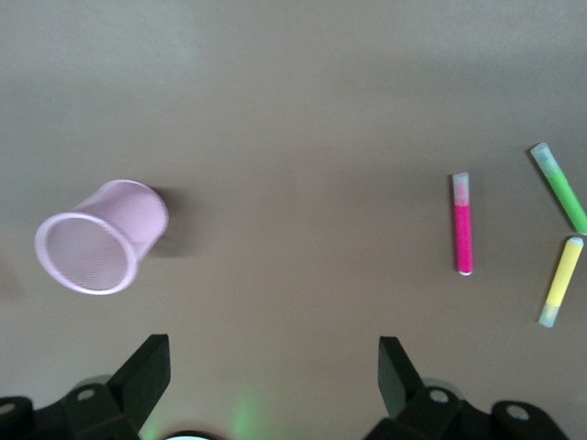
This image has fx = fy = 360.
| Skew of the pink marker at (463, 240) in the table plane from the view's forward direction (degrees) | 18 |
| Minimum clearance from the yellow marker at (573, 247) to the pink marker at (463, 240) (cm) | 10 |
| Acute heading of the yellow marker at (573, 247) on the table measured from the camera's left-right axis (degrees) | 87 |
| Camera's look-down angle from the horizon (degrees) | 65 |
